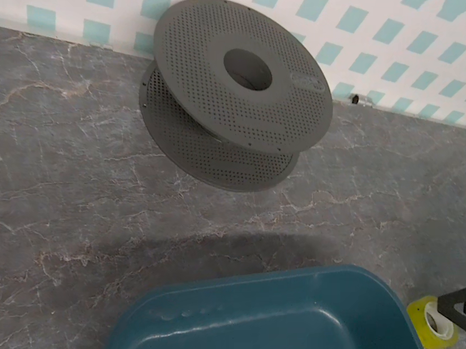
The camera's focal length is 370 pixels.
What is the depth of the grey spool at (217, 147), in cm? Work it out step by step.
Real size: about 16.9 cm
Edge pixels: (140, 98), (275, 184)
Size in pixels = sqrt((275 - 140)^2 + (184 - 98)^2) = 160 px
Distance = focal length * real size / size in pixels = 370 * 16.9 / 160 = 39.1 cm
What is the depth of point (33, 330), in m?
0.265
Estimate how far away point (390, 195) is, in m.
0.472
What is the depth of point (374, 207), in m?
0.451
